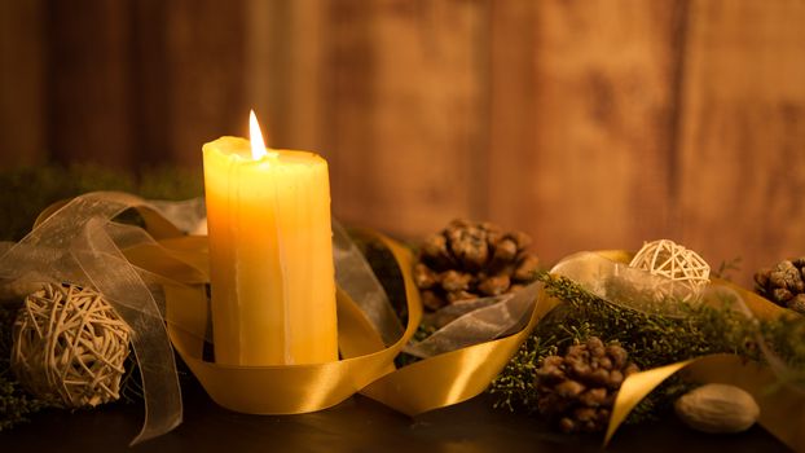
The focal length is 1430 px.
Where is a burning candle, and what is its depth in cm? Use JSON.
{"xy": [269, 254], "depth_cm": 65.9}
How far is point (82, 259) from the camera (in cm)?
69.5
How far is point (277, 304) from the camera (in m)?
0.67
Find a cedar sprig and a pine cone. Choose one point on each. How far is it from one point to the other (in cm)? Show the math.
Cedar sprig: at (630, 335), depth ≈ 68.1 cm
Pine cone: at (473, 263), depth ≈ 75.4 cm
Offset in the image plane ≈ 7.9 cm
Depth offset = 75.4 - 68.1 = 7.3 cm
Total distance = √(offset in the image plane² + depth offset²) = √(7.9² + 7.3²) = 10.8 cm
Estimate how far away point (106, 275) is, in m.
0.69
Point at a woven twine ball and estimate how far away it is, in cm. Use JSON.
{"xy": [70, 346], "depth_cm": 64.6}
